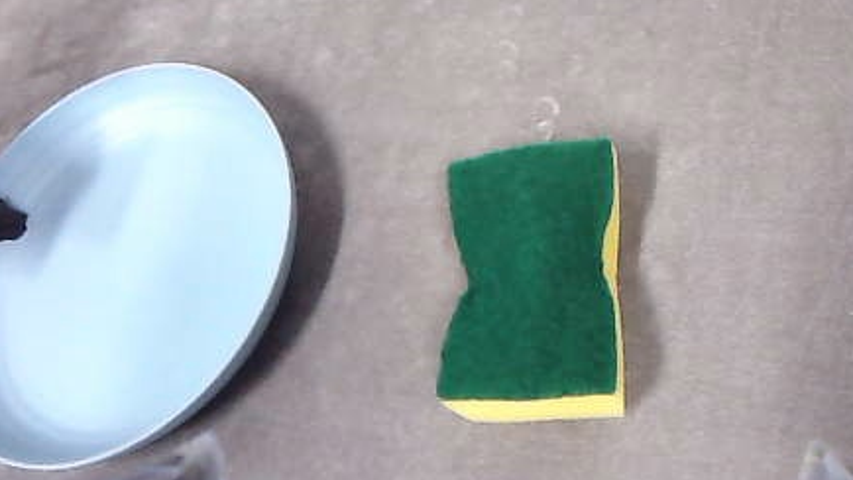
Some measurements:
Operator: Is the sponge small enough across to fit a 4 inches opening?
Robot: yep
Operator: Now determine: the plate or the sponge, which is farther from the camera?
Robot: the plate
